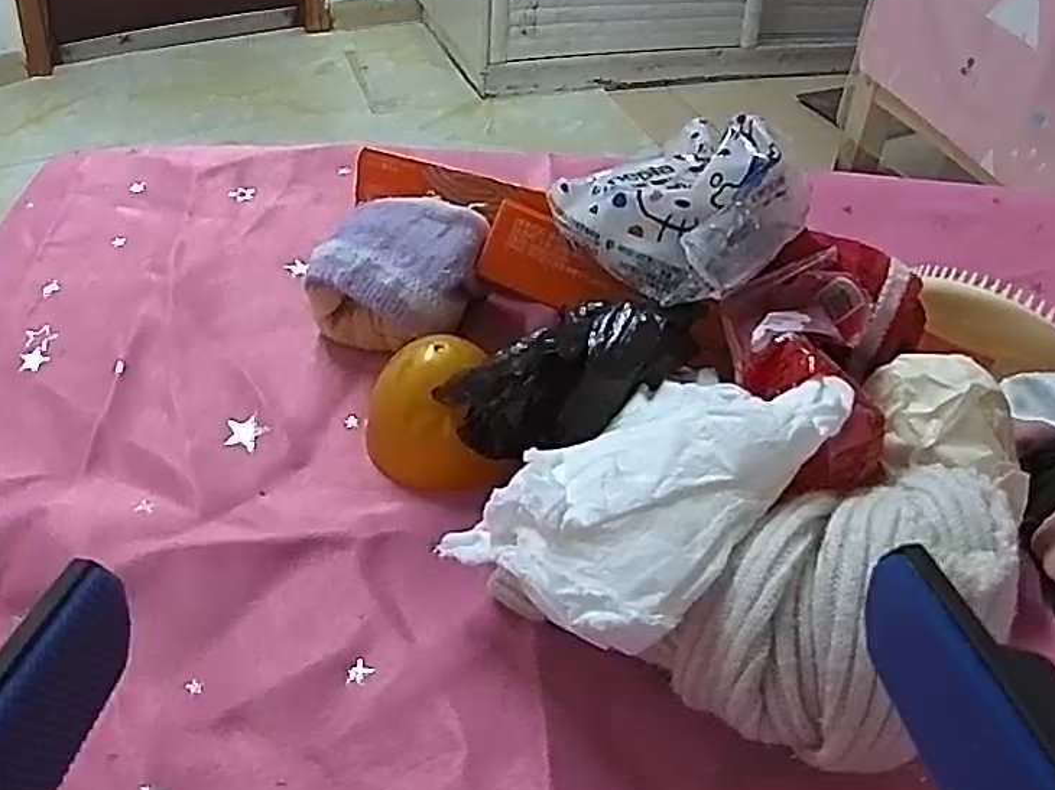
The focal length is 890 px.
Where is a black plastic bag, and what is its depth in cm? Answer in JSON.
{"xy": [560, 383], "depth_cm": 20.8}
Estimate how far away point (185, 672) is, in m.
0.183
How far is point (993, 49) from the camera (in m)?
1.398
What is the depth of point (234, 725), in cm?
17.4
